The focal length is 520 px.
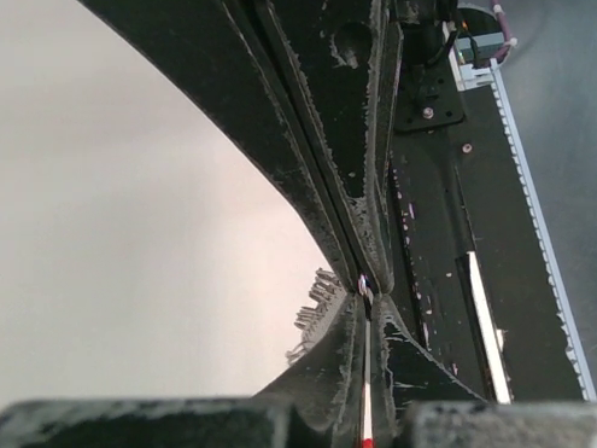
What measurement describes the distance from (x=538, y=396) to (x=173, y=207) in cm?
38.7

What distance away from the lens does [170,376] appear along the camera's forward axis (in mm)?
479

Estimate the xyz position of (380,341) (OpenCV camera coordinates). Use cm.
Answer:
(1.7, 2.4, 10.5)

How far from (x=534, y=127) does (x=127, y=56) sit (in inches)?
18.19

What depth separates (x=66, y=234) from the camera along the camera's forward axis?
559 mm

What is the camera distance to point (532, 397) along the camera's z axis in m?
0.397

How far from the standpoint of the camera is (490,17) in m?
0.545

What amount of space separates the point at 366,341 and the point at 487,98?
0.468 m

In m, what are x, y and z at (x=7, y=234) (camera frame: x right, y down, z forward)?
(-0.292, 0.012, 0.573)

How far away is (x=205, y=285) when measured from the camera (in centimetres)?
50.6

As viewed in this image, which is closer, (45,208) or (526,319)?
(526,319)

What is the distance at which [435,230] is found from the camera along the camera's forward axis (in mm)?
472

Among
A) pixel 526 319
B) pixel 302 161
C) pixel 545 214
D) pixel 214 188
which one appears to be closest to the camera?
pixel 302 161

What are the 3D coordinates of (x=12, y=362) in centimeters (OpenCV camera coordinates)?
(-26.2, 13.0, 51.7)

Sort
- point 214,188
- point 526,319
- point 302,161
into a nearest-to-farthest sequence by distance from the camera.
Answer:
point 302,161 → point 526,319 → point 214,188

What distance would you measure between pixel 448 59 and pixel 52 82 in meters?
0.448

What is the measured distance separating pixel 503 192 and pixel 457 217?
0.050 meters

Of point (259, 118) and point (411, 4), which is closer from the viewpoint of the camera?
point (259, 118)

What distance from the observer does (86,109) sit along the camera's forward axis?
618 millimetres

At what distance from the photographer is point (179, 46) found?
9.1 centimetres

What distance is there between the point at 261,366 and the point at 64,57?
441 millimetres

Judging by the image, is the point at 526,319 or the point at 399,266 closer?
the point at 526,319

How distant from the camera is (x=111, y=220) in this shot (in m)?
0.555
